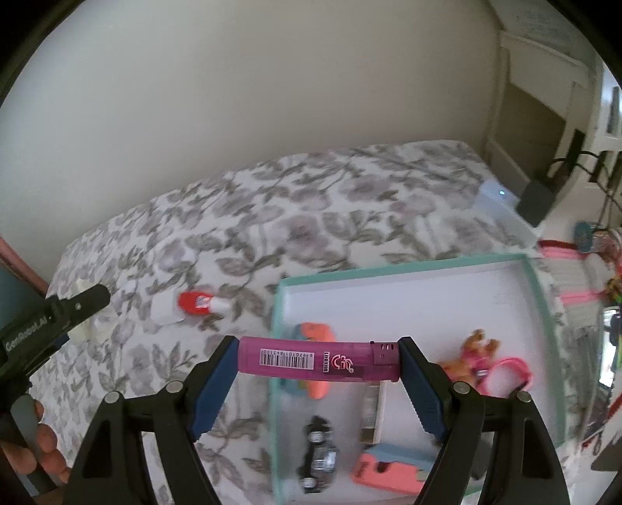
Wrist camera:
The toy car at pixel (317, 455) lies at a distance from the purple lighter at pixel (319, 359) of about 114 millimetres.
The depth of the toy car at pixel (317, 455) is 150 millimetres.
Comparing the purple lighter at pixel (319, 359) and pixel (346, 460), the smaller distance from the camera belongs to the purple lighter at pixel (319, 359).
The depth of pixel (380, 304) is 238 millimetres.
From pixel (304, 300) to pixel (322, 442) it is 146 millimetres.
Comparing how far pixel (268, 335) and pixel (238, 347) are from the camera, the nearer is pixel (238, 347).
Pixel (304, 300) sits 255 millimetres from the camera.
